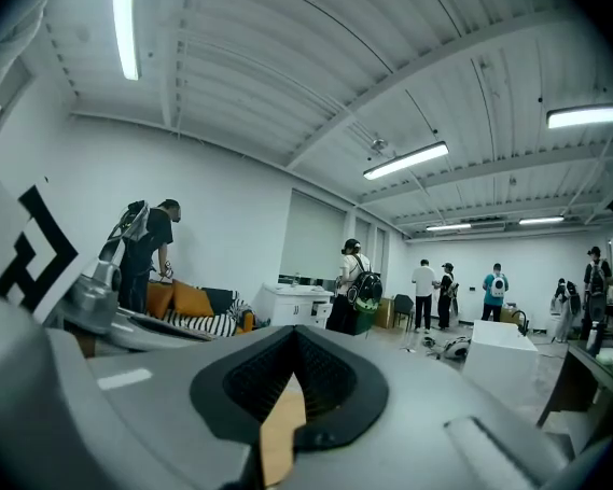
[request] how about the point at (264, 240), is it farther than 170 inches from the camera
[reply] no
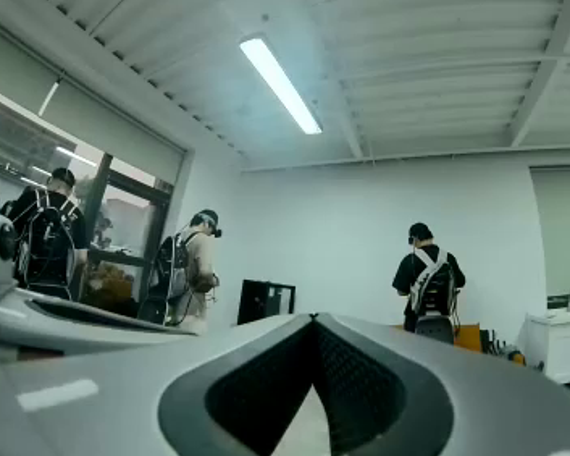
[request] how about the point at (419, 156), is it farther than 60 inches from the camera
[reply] yes
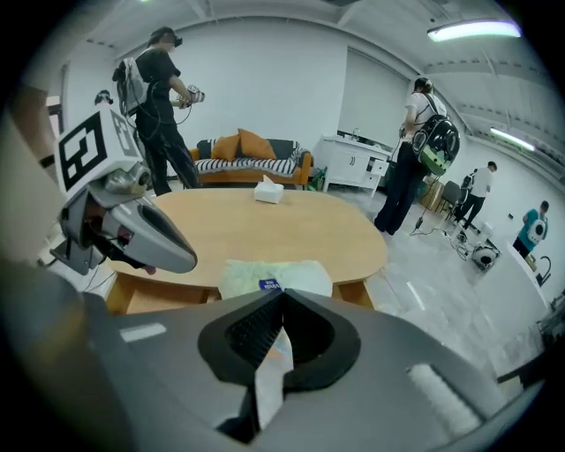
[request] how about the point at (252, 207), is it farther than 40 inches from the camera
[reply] no
